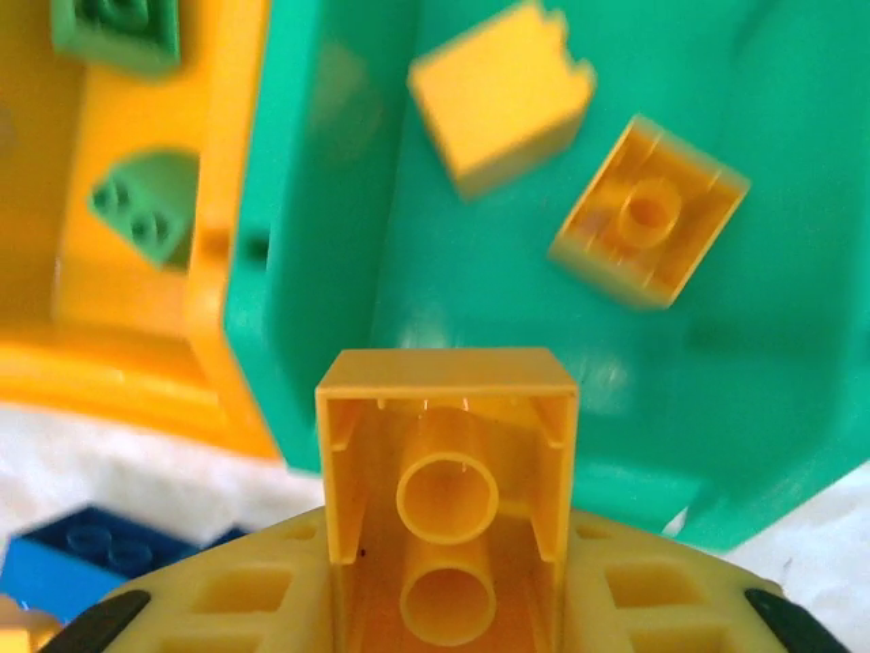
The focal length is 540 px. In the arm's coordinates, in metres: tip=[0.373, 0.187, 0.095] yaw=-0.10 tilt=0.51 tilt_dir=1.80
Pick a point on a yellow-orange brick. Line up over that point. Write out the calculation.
Yellow-orange brick: pixel (446, 408)
Spot straight below the gripper: (438, 534)
Offset right in the image: about 0.004 m
Offset up in the image: about 0.023 m
Image right, in the arm's axes = (cos(yaw), sin(yaw)) = (cos(-0.10), sin(-0.10)) = (0.995, -0.100)
Image up, in the arm's axes = (-sin(yaw), cos(yaw)) = (0.100, 0.995)
Move = offset right * image right + offset up * image up = 0.004 * (0.995, -0.100) + 0.023 * (0.100, 0.995) = (0.006, 0.022) m
Goal = tip + move = (0.373, 0.187) + (0.006, 0.022) = (0.379, 0.209) m
Distance to move = sqrt(0.006^2 + 0.022^2) = 0.023 m
Lined up already (within 0.02 m)? 0.023 >= 0.02, so no
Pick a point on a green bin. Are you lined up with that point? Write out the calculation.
Green bin: pixel (763, 354)
Spot straight below the gripper: (438, 534)
Offset right in the image: about 0.066 m
Offset up in the image: about 0.031 m
Image right, in the arm's axes = (cos(yaw), sin(yaw)) = (cos(-0.10), sin(-0.10)) = (0.995, -0.100)
Image up, in the arm's axes = (-sin(yaw), cos(yaw)) = (0.100, 0.995)
Move = offset right * image right + offset up * image up = 0.066 * (0.995, -0.100) + 0.031 * (0.100, 0.995) = (0.069, 0.024) m
Goal = tip + move = (0.373, 0.187) + (0.069, 0.024) = (0.442, 0.211) m
Distance to move = sqrt(0.069^2 + 0.024^2) = 0.073 m
Lined up (within 0.02 m)? 0.073 >= 0.02, so no
